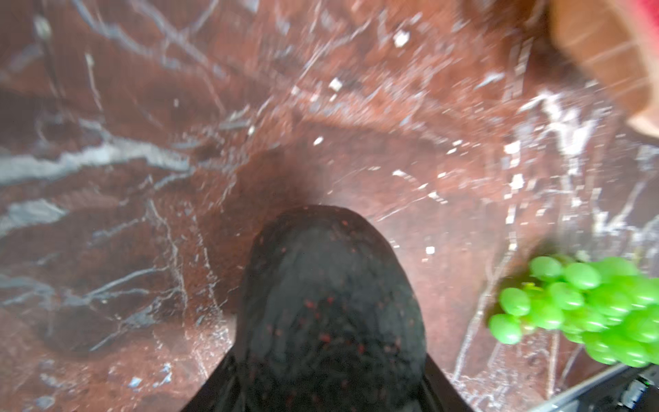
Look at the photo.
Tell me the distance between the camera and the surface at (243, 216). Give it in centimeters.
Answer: 10.7cm
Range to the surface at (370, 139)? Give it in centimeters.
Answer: 12.1cm
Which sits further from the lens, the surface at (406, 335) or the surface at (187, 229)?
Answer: the surface at (187, 229)
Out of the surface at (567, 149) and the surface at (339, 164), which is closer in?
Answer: the surface at (339, 164)
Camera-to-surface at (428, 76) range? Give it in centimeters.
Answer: 12.6cm
